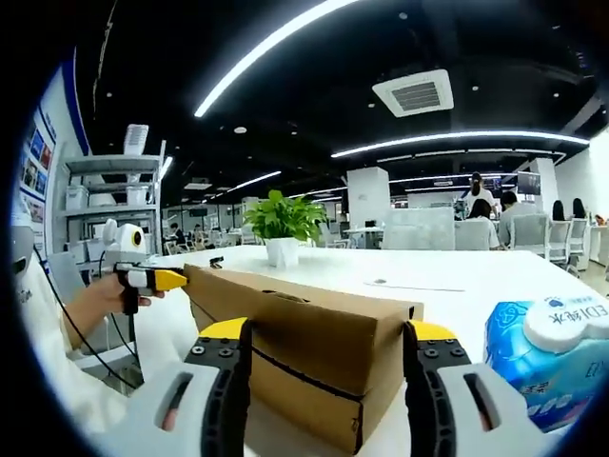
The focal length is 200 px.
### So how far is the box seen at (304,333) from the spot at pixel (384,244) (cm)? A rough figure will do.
119

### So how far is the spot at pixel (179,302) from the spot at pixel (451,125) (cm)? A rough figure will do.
419

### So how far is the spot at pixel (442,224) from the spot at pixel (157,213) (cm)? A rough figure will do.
252

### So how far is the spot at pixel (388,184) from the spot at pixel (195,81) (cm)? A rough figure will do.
540

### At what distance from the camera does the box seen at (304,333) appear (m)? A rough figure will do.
0.09

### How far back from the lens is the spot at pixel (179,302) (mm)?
411

